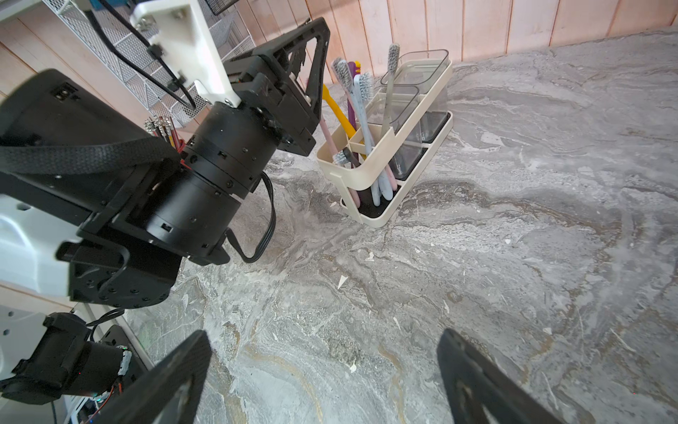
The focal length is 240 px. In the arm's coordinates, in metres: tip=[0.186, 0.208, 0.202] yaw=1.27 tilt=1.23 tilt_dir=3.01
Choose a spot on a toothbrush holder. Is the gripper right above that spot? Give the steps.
Toothbrush holder: at (370, 162)
Spot straight below the gripper: (412, 399)
Offset right in the picture: about 0.017 m (measured in the arm's xy plane; from this camera angle, the point appears left of the landing spot)
Offset up in the picture: about 0.199 m
Picture right, in the arm's axes = (cos(yaw), sin(yaw)) = (cos(1.27), sin(1.27)) = (0.296, 0.955)
Picture up, in the arm's axes = (-sin(yaw), cos(yaw)) = (-0.955, 0.296)
Move = offset right * picture right + offset up * picture up = 0.017 * (0.296, 0.955) + 0.199 * (-0.955, 0.296) = (-0.185, 0.075) m
Goal = tip + move = (0.186, 0.208) + (-0.185, 0.075) = (0.001, 0.283) m
Distance to move = sqrt((-0.185)^2 + 0.075^2) = 0.200 m
Lined up (within 0.02 m)? 0.200 >= 0.02, so no
